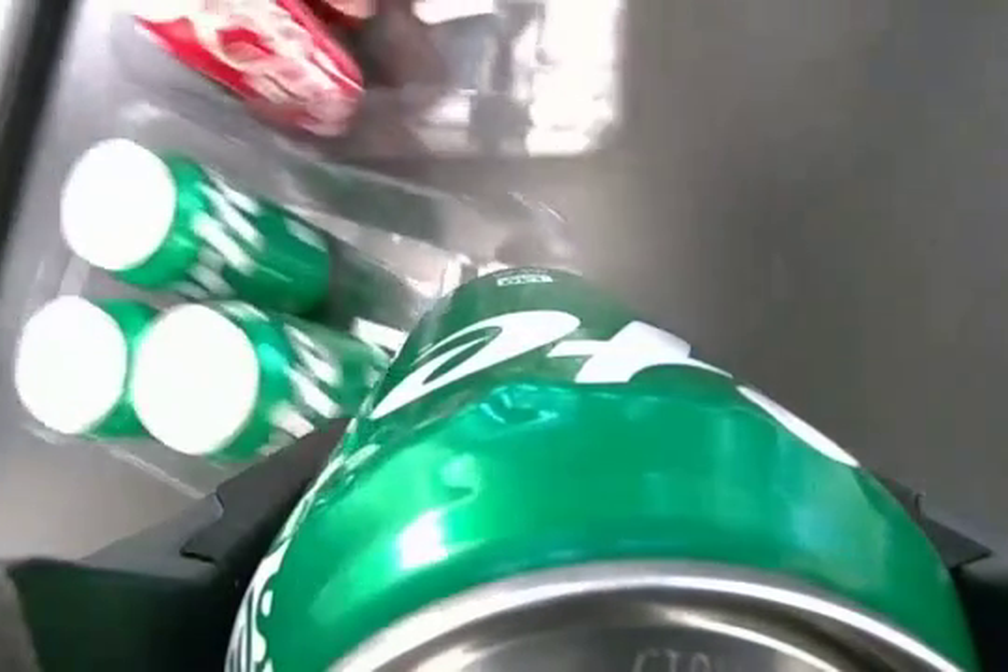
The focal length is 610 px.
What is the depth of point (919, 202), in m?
0.29
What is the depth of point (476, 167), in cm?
35.5
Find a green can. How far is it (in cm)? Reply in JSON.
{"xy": [161, 223], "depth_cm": 25.2}
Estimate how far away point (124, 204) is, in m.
0.26
